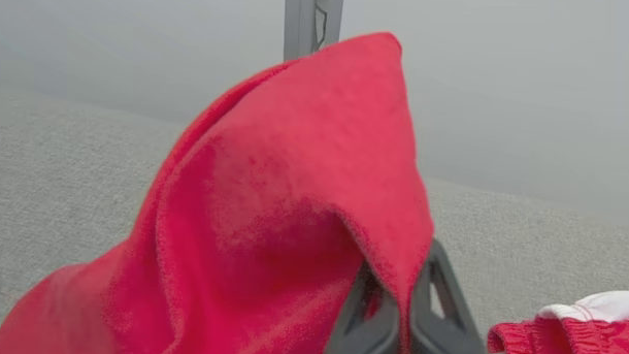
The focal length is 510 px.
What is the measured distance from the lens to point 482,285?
12.51 inches

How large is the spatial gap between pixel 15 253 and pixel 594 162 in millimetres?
576

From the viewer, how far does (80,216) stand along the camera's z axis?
0.345m

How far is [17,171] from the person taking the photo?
1.256ft

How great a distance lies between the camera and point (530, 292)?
31.8cm

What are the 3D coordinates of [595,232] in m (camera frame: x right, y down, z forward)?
(0.236, 0.046, 0.399)

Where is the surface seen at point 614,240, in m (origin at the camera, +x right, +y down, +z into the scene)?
(0.249, 0.053, 0.392)

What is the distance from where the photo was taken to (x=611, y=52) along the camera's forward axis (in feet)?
1.685

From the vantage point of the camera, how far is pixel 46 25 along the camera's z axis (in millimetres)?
634

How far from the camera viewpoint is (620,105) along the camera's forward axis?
540 millimetres

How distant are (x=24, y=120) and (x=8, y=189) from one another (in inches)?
4.17

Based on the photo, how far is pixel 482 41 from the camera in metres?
0.542

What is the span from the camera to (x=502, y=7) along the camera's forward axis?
51.9cm

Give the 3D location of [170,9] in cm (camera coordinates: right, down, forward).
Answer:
(-15.4, -18.1, 59.5)
